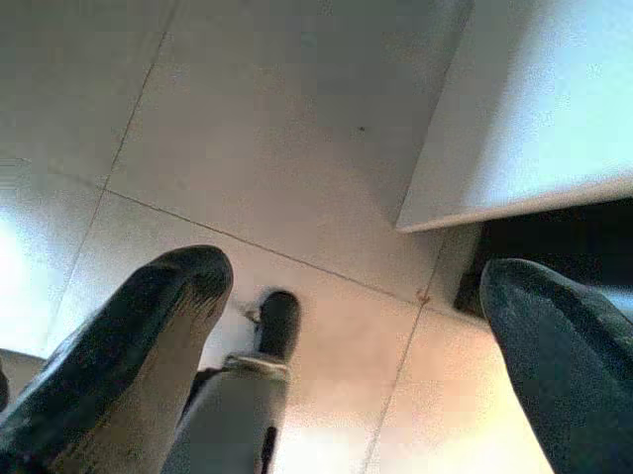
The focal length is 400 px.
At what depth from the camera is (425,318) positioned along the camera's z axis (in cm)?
66.7

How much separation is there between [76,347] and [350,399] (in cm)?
66.6

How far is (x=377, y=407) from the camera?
67.0cm

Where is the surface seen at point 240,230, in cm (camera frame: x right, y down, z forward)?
(-12.5, -1.1, 65.7)

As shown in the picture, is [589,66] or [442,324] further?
[442,324]

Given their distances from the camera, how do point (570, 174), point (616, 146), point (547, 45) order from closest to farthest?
point (616, 146) → point (570, 174) → point (547, 45)

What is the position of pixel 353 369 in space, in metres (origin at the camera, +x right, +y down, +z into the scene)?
(0.061, 0.220, 0.667)

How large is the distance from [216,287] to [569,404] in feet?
0.24

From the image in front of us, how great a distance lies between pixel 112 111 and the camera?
0.65m

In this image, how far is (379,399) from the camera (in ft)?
2.20

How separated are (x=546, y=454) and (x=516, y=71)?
0.42 meters

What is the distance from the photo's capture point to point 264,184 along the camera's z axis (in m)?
0.66

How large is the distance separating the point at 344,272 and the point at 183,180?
0.30m

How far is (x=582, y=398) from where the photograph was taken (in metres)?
0.07

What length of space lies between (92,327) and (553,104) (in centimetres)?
36.1

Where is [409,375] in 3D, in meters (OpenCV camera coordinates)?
(0.155, 0.231, 0.667)

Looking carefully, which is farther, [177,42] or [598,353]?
[177,42]

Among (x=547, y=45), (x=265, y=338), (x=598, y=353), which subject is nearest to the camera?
(x=598, y=353)

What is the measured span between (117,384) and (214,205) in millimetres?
618

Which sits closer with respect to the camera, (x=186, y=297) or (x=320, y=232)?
(x=186, y=297)

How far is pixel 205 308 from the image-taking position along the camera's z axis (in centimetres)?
8.7

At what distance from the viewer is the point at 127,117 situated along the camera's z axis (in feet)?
2.13

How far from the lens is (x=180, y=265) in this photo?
0.08 metres
